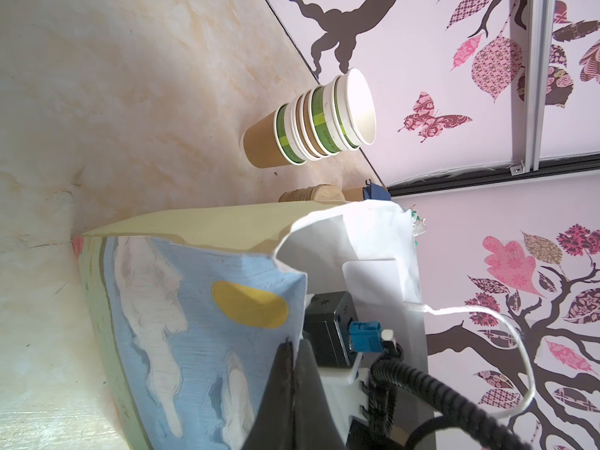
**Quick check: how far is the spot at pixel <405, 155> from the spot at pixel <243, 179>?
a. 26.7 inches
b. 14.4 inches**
a. 26.7 inches

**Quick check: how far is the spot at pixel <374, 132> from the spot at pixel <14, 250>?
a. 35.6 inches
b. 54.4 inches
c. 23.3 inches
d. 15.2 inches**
d. 15.2 inches

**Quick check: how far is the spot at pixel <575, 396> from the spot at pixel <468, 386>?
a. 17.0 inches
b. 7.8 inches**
b. 7.8 inches

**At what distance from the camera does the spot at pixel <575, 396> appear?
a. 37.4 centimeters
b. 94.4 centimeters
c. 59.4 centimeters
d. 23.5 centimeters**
c. 59.4 centimeters

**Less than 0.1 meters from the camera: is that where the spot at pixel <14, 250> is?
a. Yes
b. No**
b. No

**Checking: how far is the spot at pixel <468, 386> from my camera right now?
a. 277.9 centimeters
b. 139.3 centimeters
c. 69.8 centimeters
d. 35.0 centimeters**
c. 69.8 centimeters

